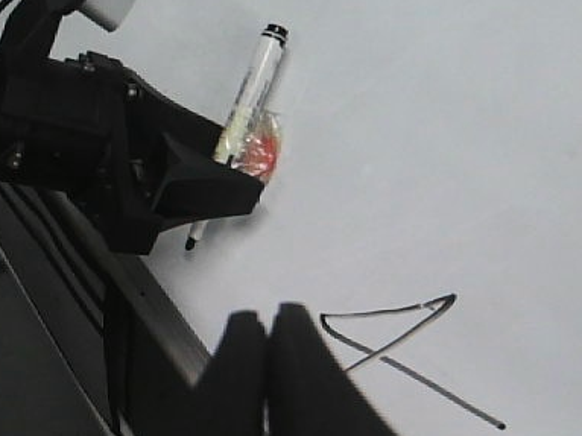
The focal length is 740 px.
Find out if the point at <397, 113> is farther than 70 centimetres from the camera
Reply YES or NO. NO
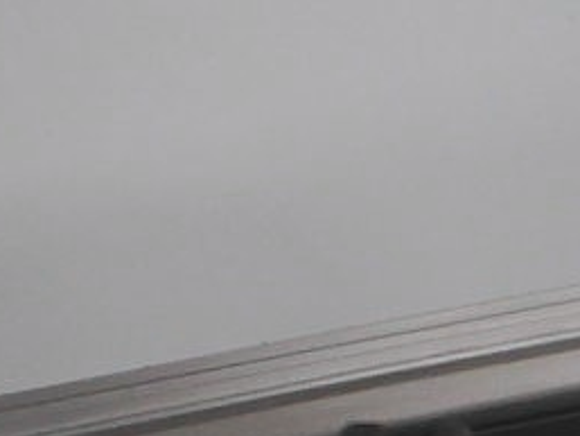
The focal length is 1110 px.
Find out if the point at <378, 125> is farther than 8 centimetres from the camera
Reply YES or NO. YES
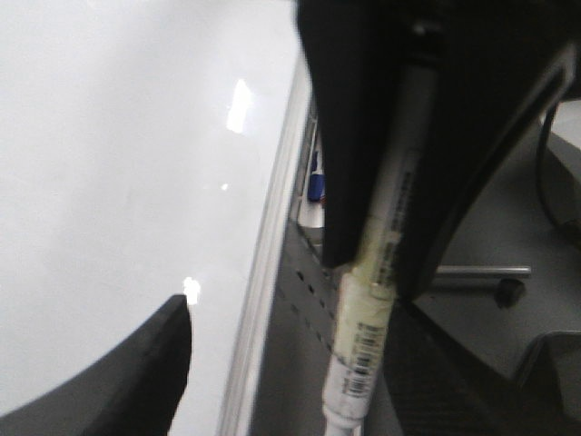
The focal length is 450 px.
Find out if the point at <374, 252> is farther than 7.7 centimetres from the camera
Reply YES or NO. YES
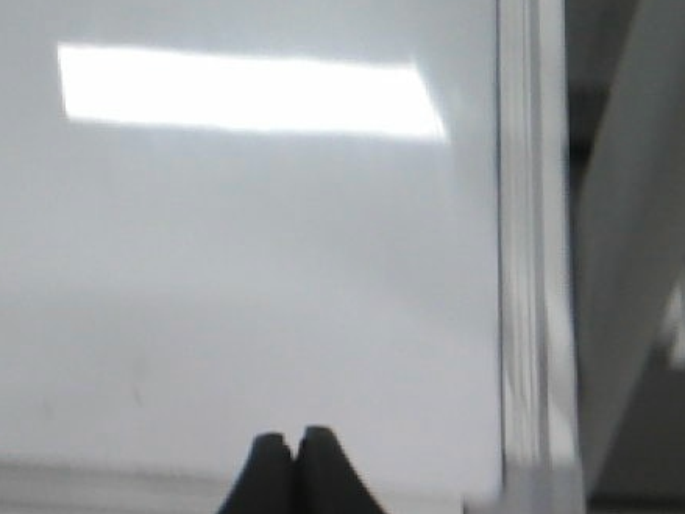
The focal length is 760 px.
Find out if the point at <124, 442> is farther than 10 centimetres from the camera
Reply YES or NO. YES
